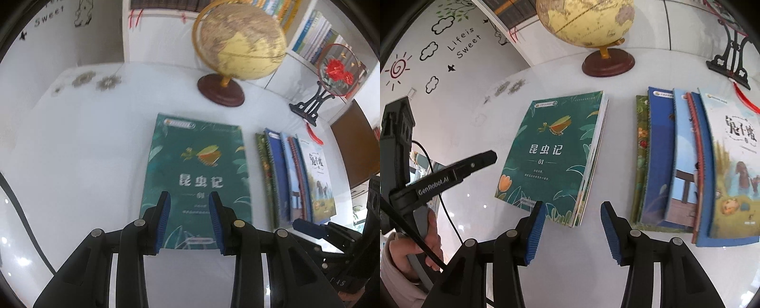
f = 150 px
Looking through the camera, pixel column 575, row 228 is about 0.198 m away.
Taking pixel column 526, row 253 as the reference, pixel column 526, row 142 is farther away by 0.195 m.
Comparing pixel column 516, row 158 and pixel column 501, row 56, the more distant object is pixel column 501, row 56.
The distance of pixel column 526, row 142 from pixel column 501, row 56 is about 1.851 m.
